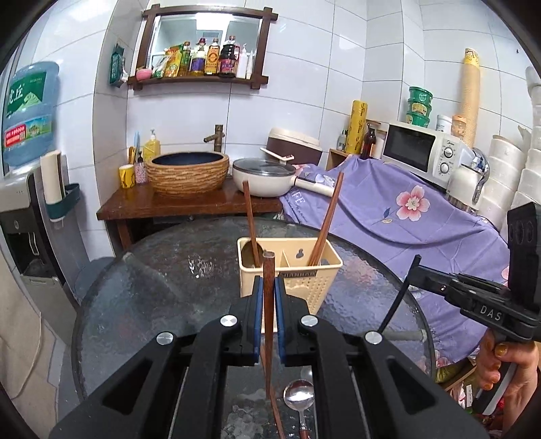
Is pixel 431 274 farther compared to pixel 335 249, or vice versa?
pixel 335 249

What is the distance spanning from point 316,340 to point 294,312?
0.020 meters

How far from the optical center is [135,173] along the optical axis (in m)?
0.881

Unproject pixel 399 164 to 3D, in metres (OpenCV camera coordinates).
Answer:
(0.673, -0.325, 0.887)

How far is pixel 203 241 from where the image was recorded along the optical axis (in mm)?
559

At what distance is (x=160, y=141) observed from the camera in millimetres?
975

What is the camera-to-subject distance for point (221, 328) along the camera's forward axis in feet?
0.247

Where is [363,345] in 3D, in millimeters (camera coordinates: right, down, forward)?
(35, 44, 63)

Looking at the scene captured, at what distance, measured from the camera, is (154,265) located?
0.443 m

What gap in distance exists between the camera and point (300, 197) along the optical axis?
2.921 feet

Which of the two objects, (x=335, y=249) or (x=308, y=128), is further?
(x=308, y=128)

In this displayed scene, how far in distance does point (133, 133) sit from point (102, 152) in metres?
0.329

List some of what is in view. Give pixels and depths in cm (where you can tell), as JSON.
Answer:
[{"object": "pan", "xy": [264, 177], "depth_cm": 80.1}, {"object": "purple floral cloth", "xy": [406, 209], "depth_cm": 74.6}, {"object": "round glass table", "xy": [169, 270]}, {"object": "upright brown wooden chopstick", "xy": [269, 338]}, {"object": "wooden-handled spoon", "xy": [251, 223]}, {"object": "basin", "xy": [188, 172], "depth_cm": 71.5}]

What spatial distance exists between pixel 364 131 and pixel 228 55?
91.7 cm

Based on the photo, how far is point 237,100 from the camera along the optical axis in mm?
999

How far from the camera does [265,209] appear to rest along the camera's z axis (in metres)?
0.853

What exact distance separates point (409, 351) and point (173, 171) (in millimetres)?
886

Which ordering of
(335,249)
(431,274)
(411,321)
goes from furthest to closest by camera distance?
(335,249) → (411,321) → (431,274)
